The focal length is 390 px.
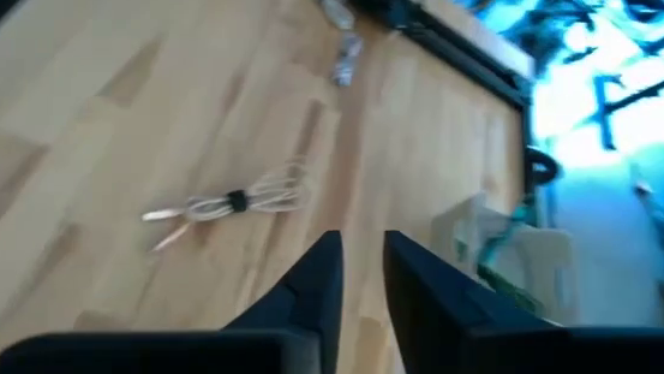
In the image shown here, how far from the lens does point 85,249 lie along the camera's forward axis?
0.341 metres

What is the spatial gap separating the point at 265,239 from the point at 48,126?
0.234 metres

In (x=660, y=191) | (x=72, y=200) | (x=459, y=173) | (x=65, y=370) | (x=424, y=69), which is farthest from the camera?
(x=660, y=191)

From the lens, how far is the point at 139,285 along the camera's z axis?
13.86 inches

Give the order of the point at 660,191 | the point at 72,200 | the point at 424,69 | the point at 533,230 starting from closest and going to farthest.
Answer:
1. the point at 72,200
2. the point at 533,230
3. the point at 424,69
4. the point at 660,191

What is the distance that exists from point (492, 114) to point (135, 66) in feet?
1.948

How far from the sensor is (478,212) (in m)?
0.535

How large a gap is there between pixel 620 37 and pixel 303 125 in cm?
419.3

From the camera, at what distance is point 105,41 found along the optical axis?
410 millimetres

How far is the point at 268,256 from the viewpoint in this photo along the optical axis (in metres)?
0.420

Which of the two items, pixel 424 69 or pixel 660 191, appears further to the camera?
pixel 660 191

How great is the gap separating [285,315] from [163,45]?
1.520 feet

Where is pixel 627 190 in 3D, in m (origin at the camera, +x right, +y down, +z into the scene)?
(2.068, 0.025, 2.698)

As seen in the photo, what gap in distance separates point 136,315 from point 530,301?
516mm

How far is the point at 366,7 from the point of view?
25.11 inches

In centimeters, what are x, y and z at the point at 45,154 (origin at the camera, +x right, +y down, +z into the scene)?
(-26.1, -3.0, 34.9)

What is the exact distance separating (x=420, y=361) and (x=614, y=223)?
9.783ft

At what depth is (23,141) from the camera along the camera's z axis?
0.344 m

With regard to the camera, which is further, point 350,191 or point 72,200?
point 350,191

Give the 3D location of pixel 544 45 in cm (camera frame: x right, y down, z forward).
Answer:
(145.8, -97.3, 262.5)

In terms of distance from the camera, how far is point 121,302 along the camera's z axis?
13.44 inches

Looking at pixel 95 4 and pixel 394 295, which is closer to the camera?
pixel 394 295

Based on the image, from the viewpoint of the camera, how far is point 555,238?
1.835 ft
